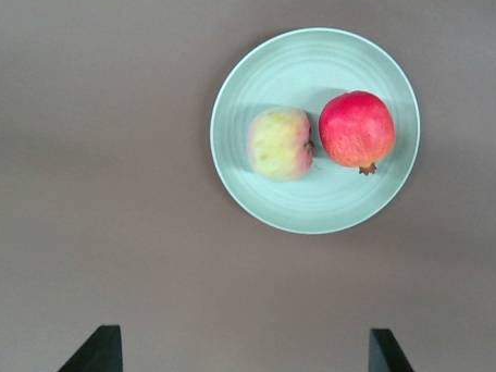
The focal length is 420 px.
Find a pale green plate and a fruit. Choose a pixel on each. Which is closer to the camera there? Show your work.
Pale green plate: at (304, 67), depth ≈ 45.1 cm
Fruit: at (357, 127), depth ≈ 40.0 cm
Compare the depths: 40.0 < 45.1
Answer: fruit
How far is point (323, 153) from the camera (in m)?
0.482
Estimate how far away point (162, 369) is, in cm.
58.6
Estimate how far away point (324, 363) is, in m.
0.584
